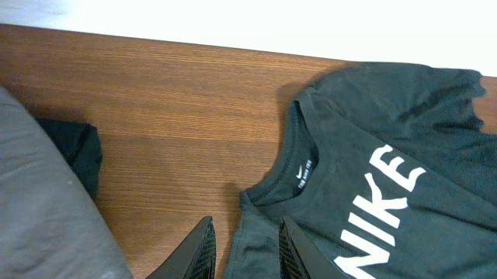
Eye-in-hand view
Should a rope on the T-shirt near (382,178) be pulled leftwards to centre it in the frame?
yes
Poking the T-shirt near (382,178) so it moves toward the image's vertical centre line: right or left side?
right
